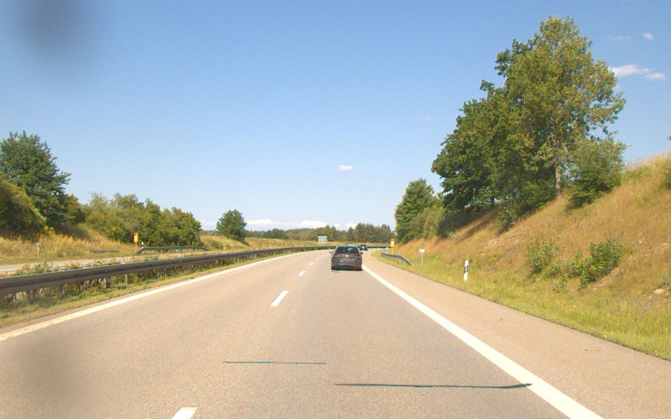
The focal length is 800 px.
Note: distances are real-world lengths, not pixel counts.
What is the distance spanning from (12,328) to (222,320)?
3.77 m

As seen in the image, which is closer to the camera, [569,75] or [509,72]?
[569,75]

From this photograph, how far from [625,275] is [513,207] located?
3095 cm

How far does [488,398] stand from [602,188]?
36990 mm

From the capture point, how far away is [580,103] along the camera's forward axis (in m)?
49.6

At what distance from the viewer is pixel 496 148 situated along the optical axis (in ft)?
207

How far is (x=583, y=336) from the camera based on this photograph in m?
13.8

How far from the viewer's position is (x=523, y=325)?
15.4 meters

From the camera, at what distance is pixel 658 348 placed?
11.9 metres

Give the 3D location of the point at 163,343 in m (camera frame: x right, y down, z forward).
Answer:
(-2.49, 1.85, 11.62)

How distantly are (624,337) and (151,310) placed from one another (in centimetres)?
918

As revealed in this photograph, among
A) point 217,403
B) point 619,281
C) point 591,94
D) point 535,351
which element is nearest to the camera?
point 217,403

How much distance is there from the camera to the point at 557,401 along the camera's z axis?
7.81 meters

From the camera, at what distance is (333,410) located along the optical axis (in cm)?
723

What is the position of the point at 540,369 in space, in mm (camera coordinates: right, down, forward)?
(2555, 1894, 9903)

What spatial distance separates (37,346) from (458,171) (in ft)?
222

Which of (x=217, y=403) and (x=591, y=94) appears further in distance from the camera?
(x=591, y=94)

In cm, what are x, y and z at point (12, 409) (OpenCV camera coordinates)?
(-284, 167, 703)

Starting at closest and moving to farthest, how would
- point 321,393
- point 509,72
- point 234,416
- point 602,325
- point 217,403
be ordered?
point 234,416 → point 217,403 → point 321,393 → point 602,325 → point 509,72

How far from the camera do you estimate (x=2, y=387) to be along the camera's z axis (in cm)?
802

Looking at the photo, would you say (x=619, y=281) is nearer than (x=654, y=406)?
No

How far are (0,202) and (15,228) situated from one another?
15.1ft

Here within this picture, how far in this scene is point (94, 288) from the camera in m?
21.7
